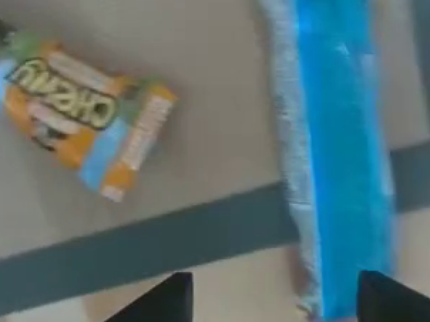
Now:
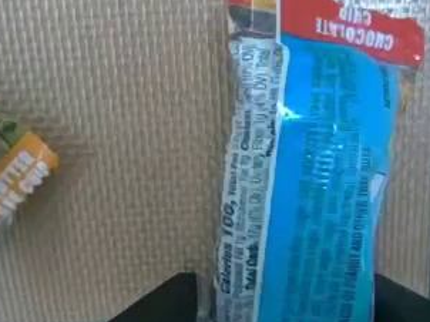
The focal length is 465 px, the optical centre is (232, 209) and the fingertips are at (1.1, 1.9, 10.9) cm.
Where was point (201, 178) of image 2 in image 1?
[262, 89]
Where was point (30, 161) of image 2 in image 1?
[162, 99]
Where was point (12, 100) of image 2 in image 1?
[144, 66]
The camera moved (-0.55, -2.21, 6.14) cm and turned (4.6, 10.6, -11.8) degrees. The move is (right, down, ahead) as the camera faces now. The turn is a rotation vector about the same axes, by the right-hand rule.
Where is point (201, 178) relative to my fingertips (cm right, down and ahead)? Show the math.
In image 1: (262, 89)
Lens distortion: small
Without the rotation = (262, 89) rotated by (-4.6, -10.6, 11.8) degrees = (196, 128)
Parallax in y = 128 - 178 = -50 px
Pixels from centre = 128 - 209 = -81 px
Depth = (focal length · move down - pixels from centre · move ahead) / parallax = (465 · (-2.21) - (-81) · 6.14) / (-50) = (-1027.65 - (-497.34)) / (-50) = -530.31 / (-50) = 10.6 cm
Right of the camera = (x - centre x) · depth / focal length = (201 - 232) · 10.6 / 465 = -0.7 cm
Down from the camera = (y - centre y) · depth / focal length = (178 - 209) · 10.6 / 465 = -0.7 cm
Offset = (right, down, depth) - fingertips = (-0.7, -0.7, 10.6) - (1.1, 1.9, 10.9) = (-1.8, -2.6, -0.3) cm
Between the fingers? no
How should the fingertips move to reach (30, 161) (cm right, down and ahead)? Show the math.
In image 1: (162, 99)
Lens distortion: small
Without the rotation = (162, 99) rotated by (-4.6, -10.6, 11.8) degrees = (94, 113)
Parallax in x = 94 - 30 = 64 px
Pixels from centre = 94 - 232 = -138 px
Depth = (focal length · move right - pixels from centre · move ahead) / parallax = (465 · (-0.55) - (-138) · 6.14) / 64 = (-255.75 - (-847.32)) / 64 = 591.57 / 64 = 9.2 cm
Right of the camera = (x - centre x) · depth / focal length = (30 - 232) · 9.2 / 465 = -4.0 cm
Down from the camera = (y - centre y) · depth / focal length = (161 - 209) · 9.2 / 465 = -0.9 cm
Offset = (right, down, depth) - fingertips = (-4.0, -0.9, 9.2) - (1.1, 1.9, 10.9) = (-5.1, -2.8, -1.7) cm
Between the fingers? no
